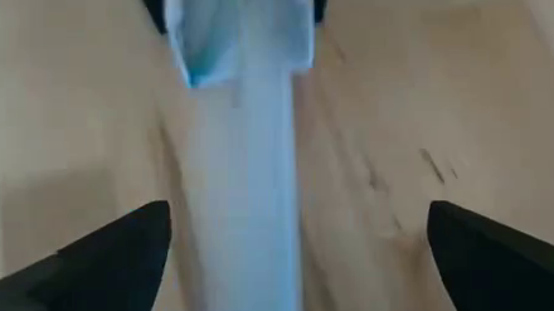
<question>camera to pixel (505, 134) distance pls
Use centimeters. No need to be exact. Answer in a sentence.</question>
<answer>Pixel (505, 134) sits 16 centimeters from the camera.</answer>
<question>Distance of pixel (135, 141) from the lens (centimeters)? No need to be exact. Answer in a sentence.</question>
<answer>From the lens, pixel (135, 141) is about 16 centimeters away.</answer>
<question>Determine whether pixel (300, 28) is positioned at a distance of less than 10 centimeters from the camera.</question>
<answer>No</answer>
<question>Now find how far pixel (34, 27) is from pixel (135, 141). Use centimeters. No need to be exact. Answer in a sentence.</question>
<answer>The distance from pixel (135, 141) to pixel (34, 27) is 7 centimeters.</answer>
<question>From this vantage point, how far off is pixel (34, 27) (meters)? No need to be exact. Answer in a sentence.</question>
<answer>Along the camera's viewing axis, pixel (34, 27) is 0.17 meters out.</answer>
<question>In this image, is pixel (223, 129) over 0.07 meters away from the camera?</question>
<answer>Yes</answer>
